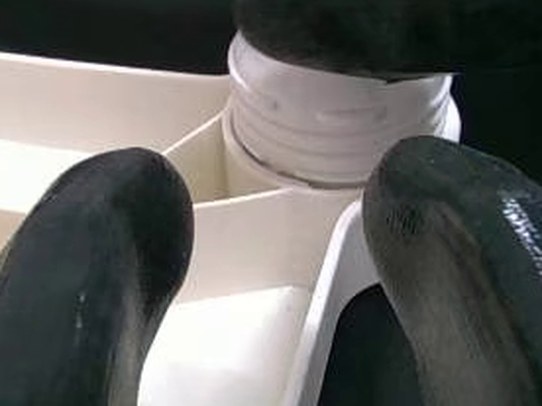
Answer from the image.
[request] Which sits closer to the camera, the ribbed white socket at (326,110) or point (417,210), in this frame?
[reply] Looks like point (417,210).
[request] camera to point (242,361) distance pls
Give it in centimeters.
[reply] Approximately 15.8 centimeters.
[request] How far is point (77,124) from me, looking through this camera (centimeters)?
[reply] About 21.2 centimeters.
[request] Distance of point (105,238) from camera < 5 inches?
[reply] yes
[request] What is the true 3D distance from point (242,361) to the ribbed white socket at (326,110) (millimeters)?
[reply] They're about 51 millimeters apart.
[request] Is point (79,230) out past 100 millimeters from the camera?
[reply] no
